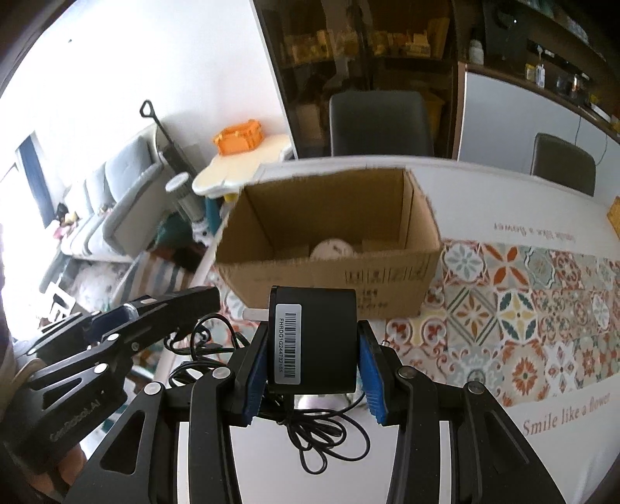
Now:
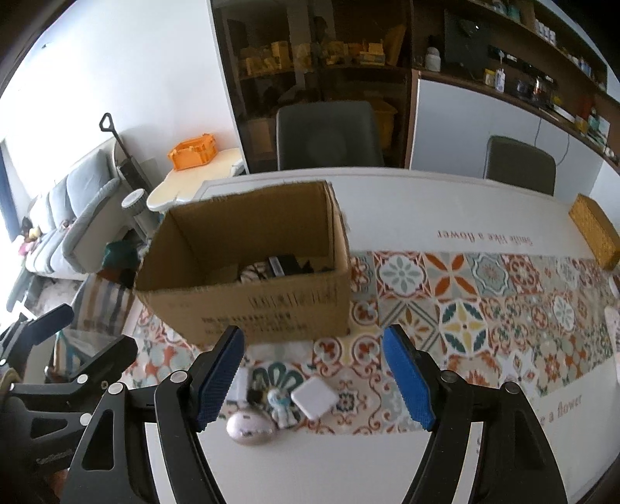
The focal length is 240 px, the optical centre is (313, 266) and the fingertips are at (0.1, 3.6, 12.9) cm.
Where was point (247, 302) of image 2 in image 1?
[342, 276]
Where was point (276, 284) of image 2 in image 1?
[375, 258]
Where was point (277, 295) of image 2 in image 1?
[374, 270]
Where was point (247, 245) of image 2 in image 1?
[319, 226]
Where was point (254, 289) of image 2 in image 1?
[353, 262]
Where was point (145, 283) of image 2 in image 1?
[225, 257]
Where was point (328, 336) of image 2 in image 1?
[401, 317]
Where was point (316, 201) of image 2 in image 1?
[395, 186]
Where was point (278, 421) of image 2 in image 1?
[352, 399]
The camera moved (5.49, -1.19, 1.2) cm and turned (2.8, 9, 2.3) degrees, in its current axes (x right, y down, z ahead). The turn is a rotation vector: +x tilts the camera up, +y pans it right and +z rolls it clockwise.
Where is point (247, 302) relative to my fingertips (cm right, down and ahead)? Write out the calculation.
Match in image 1: (342, 276)
Lens distortion: small
Corrected for the turn = (342, 276) rotated by (-2.8, -9, -2.3) degrees = (305, 287)
Disparity in x = 305 - 247 = 58 px
Pixels from centre = 305 - 313 = -8 px
Depth = (focal length × move right - pixels from centre × move ahead) / disparity = (240 × 5.49 - (-8) × 1.2) / 58 = (1317.6 - (-9.6)) / 58 = 1327.2 / 58 = 22.9 cm
Right of the camera ≈ -6.6 cm
Down from the camera ≈ 3.5 cm
Offset = (right, down, depth) - fingertips = (-6.6, 3.5, 22.9) - (0.1, 3.6, 12.9) = (-6.7, -0.1, 10.0) cm
Would closing now pinch that exact spot? no
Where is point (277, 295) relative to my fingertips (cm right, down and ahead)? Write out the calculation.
Match in image 1: (374, 270)
Lens distortion: small
Corrected for the turn = (374, 270) rotated by (-2.8, -9, -2.3) degrees = (336, 280)
Disparity in x = 336 - 277 = 59 px
Pixels from centre = 336 - 313 = 23 px
Depth = (focal length × move right - pixels from centre × move ahead) / disparity = (240 × 5.49 - 23 × 1.2) / 59 = (1317.6 - 27.6) / 59 = 1290 / 59 = 21.9 cm
Right of the camera = (x - centre x) × depth / focal length = (277 - 313) × 21.9 / 240 = -3.3 cm
Down from the camera = (y - centre y) × depth / focal length = (295 - 266) × 21.9 / 240 = 2.6 cm
Offset = (right, down, depth) - fingertips = (-3.3, 2.6, 21.9) - (0.1, 3.6, 12.9) = (-3.4, -1.0, 9.0) cm
Would closing now pinch that exact spot? no
